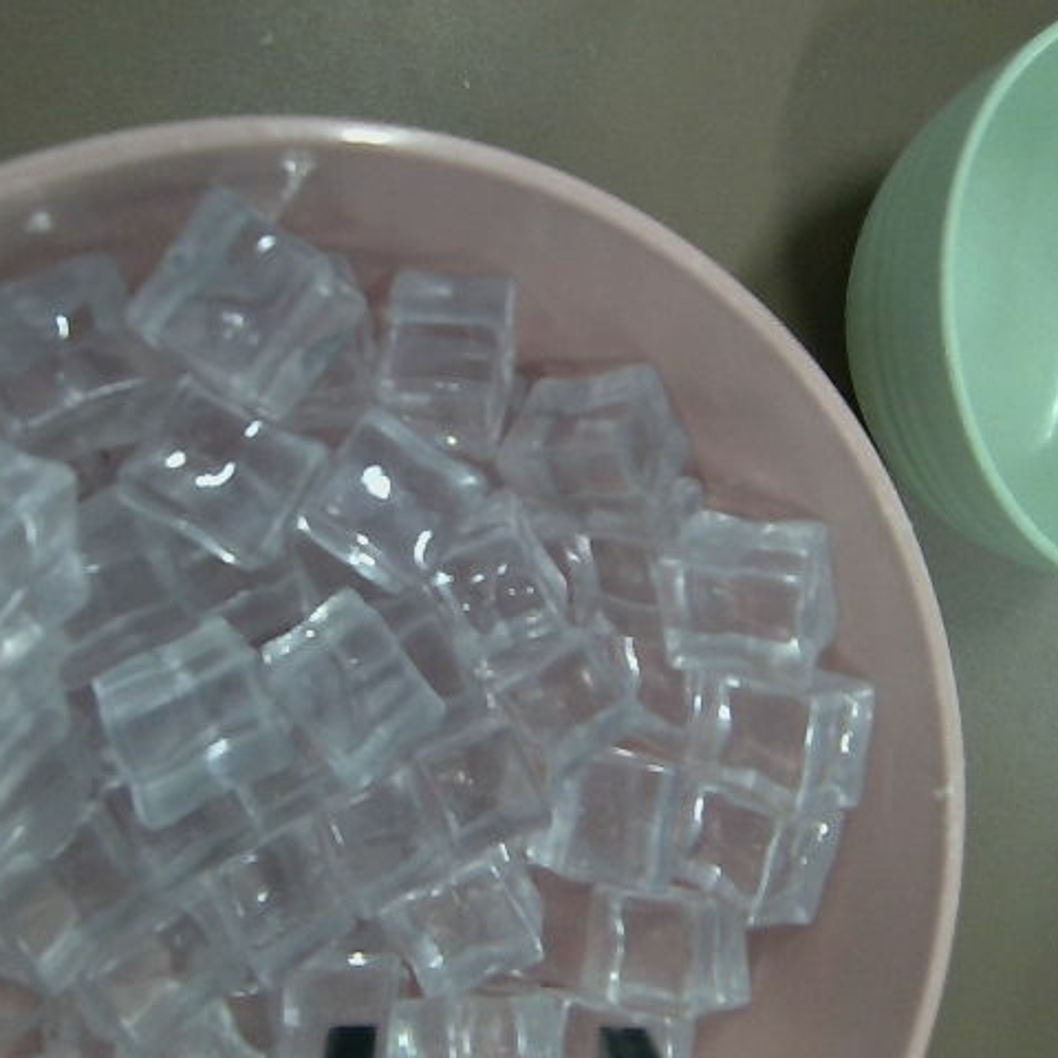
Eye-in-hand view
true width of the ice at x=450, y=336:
2 cm.
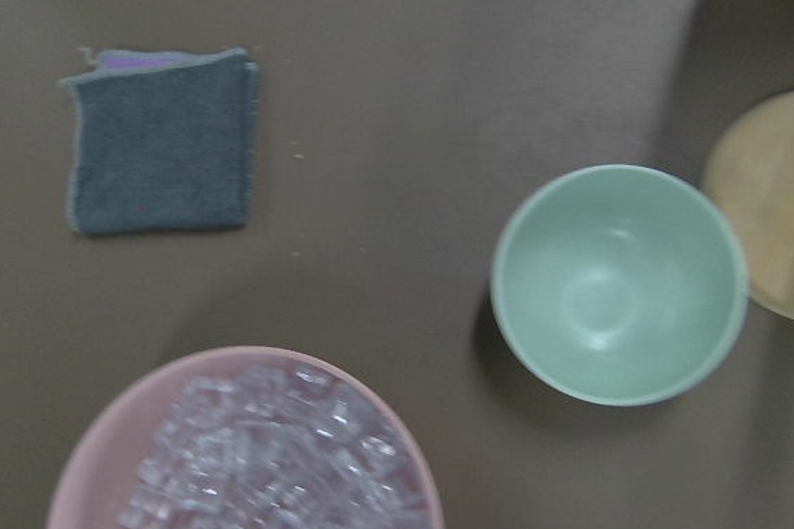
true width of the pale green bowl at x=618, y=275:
14 cm.
